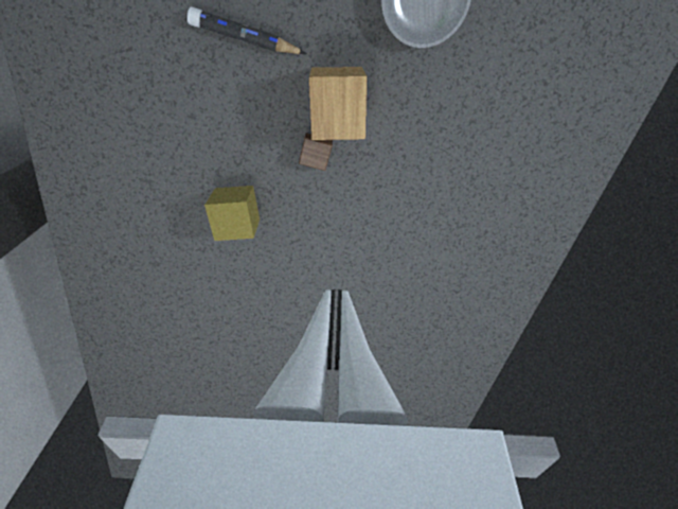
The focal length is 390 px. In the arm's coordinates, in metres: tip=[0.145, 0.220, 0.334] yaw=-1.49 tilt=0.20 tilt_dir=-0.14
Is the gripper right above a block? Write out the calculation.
Block: pixel (338, 103)
Where the gripper would land: (332, 121)
Gap right in the picture ≈ 0.005 m
Gap up in the picture ≈ 0.017 m
Picture right, in the arm's axes = (cos(yaw), sin(yaw)) = (cos(-1.49), sin(-1.49)) = (0.081, -0.997)
Picture up, in the arm's axes = (-sin(yaw), cos(yaw)) = (0.997, 0.081)
Move = gap right × picture right + gap up × picture up = 0.005 × (0.081, -0.997) + 0.017 × (0.997, 0.081) = (0.017, -0.004) m
New position = tip + move = (0.145, 0.220) + (0.017, -0.004) = (0.162, 0.216) m
Distance to move = √(0.017² + (-0.004)²) = 0.017 m
Lined up (within 0.02 m)? 0.017 < 0.02, so yes
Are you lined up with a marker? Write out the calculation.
Marker: pixel (239, 32)
Where the gripper would land: (332, 121)
Gap right in the picture ≈ -0.091 m
Gap up in the picture ≈ 0.070 m
Picture right, in the arm's axes = (cos(yaw), sin(yaw)) = (cos(-1.49), sin(-1.49)) = (0.081, -0.997)
Picture up, in the arm's axes = (-sin(yaw), cos(yaw)) = (0.997, 0.081)
Move = gap right × picture right + gap up × picture up = -0.091 × (0.081, -0.997) + 0.070 × (0.997, 0.081) = (0.062, 0.096) m
New position = tip + move = (0.145, 0.220) + (0.062, 0.096) = (0.207, 0.316) m
Distance to move = √(0.062² + 0.096²) = 0.114 m
Lined up (within 0.02 m)? 0.114 ≥ 0.02, so no
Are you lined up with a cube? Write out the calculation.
Cube: pixel (233, 212)
Where the gripper would land: (332, 121)
Gap right in the picture ≈ -0.109 m
Gap up in the picture ≈ -0.110 m
Picture right, in the arm's axes = (cos(yaw), sin(yaw)) = (cos(-1.49), sin(-1.49)) = (0.081, -0.997)
Picture up, in the arm's axes = (-sin(yaw), cos(yaw)) = (0.997, 0.081)
Move = gap right × picture right + gap up × picture up = -0.109 × (0.081, -0.997) + (-0.110) × (0.997, 0.081) = (-0.118, 0.100) m
New position = tip + move = (0.145, 0.220) + (-0.118, 0.100) = (0.027, 0.320) m
Distance to move = √((-0.118)² + 0.100²) = 0.155 m
Lined up (within 0.02 m)? 0.155 ≥ 0.02, so no
